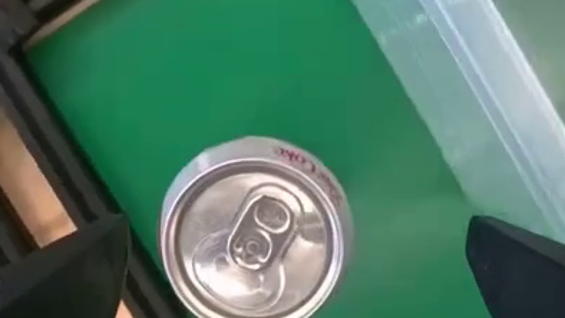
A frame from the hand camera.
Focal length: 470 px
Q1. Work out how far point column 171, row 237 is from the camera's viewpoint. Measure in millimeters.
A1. Maybe 146 mm.

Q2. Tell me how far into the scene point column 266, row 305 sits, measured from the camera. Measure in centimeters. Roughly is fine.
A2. I'd say 15 cm.

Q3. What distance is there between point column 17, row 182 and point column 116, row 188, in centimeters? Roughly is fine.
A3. They're about 6 cm apart.

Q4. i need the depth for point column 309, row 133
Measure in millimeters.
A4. Looks like 264 mm.

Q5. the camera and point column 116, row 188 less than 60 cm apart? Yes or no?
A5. yes

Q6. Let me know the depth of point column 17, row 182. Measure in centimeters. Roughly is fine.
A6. Estimated at 26 cm.

